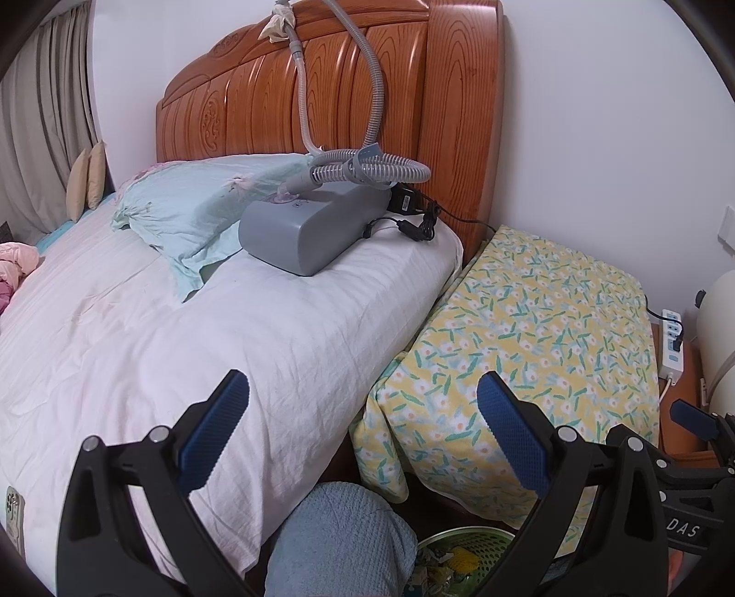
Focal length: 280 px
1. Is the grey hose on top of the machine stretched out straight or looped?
Part of the hose is looped on top of the machine.
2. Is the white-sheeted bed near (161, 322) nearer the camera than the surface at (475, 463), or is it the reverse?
The closer one is the surface at (475, 463).
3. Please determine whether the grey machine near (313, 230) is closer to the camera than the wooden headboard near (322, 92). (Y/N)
Y
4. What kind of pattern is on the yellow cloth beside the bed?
It has a pattern of white flowers and green leaves.
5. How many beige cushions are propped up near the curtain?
There are two beige cushions near the curtain.
